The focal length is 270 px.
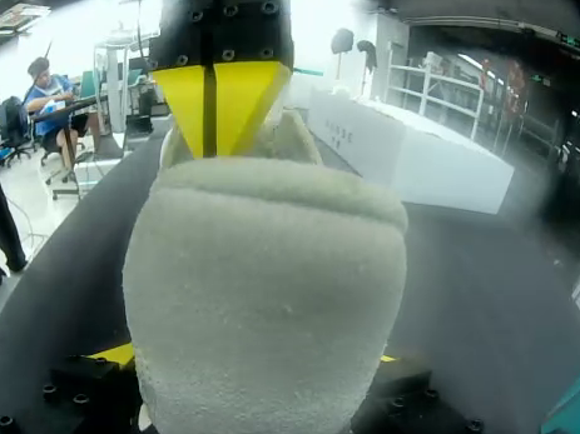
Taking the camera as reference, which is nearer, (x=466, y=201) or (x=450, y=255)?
(x=450, y=255)

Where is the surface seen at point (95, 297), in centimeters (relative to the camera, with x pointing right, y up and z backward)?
(-12.7, -5.1, -13.4)

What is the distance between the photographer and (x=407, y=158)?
300 millimetres

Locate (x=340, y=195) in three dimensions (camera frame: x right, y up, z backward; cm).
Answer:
(1.1, 0.5, -5.5)

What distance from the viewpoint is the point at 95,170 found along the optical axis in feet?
4.809

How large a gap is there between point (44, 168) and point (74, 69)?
1.469 meters

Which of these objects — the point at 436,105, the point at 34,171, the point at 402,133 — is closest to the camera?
the point at 402,133

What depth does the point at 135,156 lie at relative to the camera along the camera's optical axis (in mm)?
360

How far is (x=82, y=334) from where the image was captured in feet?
0.356

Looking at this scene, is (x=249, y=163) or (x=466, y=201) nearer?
(x=249, y=163)

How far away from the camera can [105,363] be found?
0.192ft

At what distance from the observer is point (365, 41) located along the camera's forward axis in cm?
370.3

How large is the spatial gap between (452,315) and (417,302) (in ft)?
0.116

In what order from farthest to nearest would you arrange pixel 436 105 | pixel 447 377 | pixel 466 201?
pixel 436 105 > pixel 466 201 > pixel 447 377

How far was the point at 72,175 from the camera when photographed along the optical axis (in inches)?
73.58

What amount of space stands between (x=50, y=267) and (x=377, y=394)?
0.767ft

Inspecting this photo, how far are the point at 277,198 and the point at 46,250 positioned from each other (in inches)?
9.27

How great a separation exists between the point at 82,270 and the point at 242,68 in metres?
0.183

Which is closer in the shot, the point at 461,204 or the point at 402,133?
the point at 402,133

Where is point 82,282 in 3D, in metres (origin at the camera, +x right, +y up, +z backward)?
(-0.147, -0.044, -0.142)

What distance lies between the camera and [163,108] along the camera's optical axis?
108.66 inches

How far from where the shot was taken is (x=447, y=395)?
0.371 feet

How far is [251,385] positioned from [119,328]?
0.117 metres
